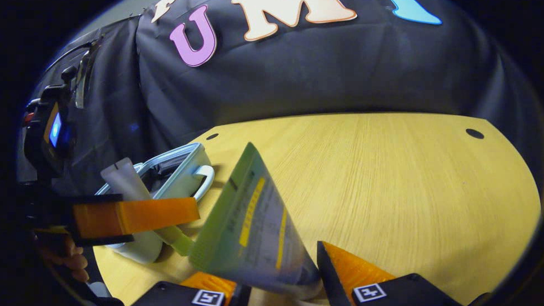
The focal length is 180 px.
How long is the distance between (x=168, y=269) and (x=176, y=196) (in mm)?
144

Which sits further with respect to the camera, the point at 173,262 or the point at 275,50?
the point at 275,50

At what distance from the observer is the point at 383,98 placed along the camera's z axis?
0.434 m

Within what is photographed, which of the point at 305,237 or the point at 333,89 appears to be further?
the point at 333,89

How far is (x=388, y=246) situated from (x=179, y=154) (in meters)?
0.476

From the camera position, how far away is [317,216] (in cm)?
20.1

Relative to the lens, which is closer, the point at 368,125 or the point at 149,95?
the point at 368,125

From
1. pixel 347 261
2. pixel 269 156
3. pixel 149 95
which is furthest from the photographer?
pixel 149 95

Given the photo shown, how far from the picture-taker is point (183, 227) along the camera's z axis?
0.246 metres

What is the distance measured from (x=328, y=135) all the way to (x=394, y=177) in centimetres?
21.0

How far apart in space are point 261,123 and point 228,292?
0.615 m

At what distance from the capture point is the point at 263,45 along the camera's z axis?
19.53 inches

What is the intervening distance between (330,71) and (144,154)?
1.077 meters

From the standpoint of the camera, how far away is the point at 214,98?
0.707 metres

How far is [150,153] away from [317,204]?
3.543 feet

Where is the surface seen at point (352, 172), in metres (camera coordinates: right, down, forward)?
(0.125, 0.033, 0.255)

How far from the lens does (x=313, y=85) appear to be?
0.515 meters

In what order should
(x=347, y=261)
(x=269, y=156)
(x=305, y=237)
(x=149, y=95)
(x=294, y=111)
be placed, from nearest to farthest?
1. (x=347, y=261)
2. (x=305, y=237)
3. (x=269, y=156)
4. (x=294, y=111)
5. (x=149, y=95)

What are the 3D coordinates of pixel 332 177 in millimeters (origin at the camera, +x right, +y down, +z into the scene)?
(93, 43, 260)

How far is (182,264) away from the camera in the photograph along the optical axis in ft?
0.583

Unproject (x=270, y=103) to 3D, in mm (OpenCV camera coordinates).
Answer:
(-6, -205, 623)

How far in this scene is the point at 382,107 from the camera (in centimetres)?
45.2

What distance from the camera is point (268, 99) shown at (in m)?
0.615
